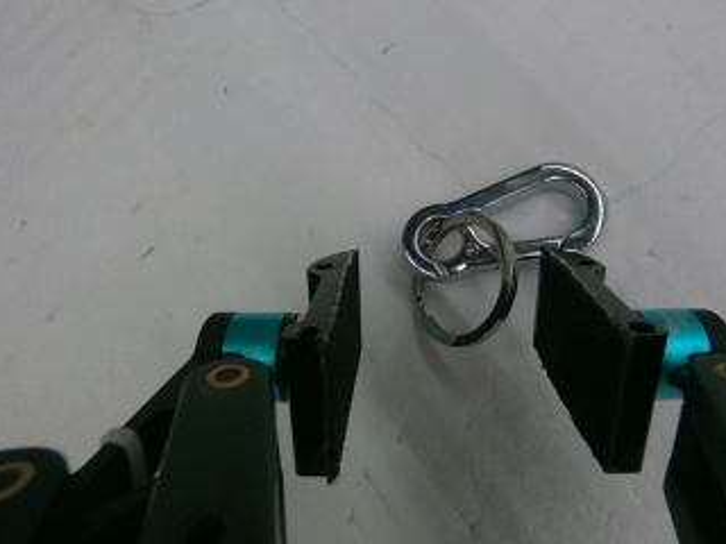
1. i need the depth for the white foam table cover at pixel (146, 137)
151 mm.
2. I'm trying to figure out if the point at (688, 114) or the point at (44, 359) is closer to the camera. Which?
The point at (688, 114).
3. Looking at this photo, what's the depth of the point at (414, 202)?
126 mm.
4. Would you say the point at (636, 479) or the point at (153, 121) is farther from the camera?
The point at (153, 121).
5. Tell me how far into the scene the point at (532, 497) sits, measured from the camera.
104 mm.
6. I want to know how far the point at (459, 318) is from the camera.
116 mm.
